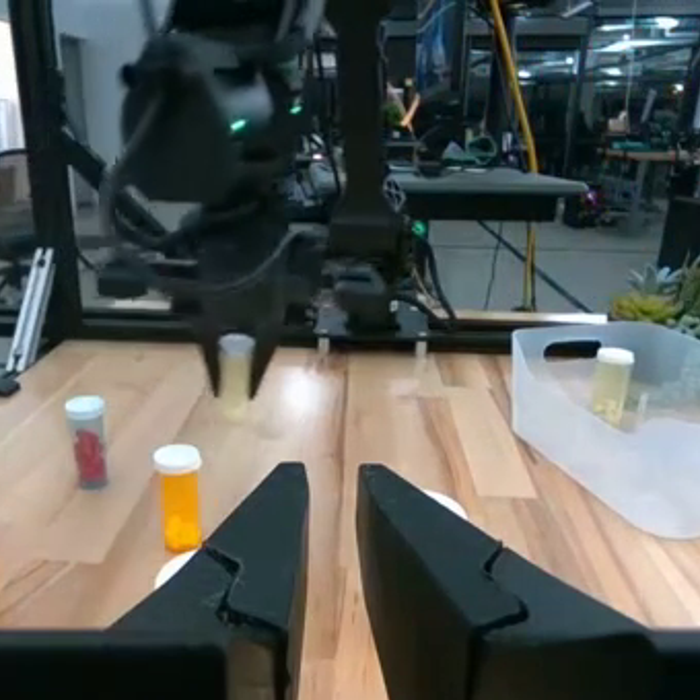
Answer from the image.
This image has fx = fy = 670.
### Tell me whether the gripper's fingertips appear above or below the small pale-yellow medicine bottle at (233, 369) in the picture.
below

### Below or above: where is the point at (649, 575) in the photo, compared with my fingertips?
below

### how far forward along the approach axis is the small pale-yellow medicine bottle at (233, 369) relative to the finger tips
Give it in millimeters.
around 340 mm

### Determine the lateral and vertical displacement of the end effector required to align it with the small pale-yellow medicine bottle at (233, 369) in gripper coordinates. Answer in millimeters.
left by 42 mm, down by 105 mm

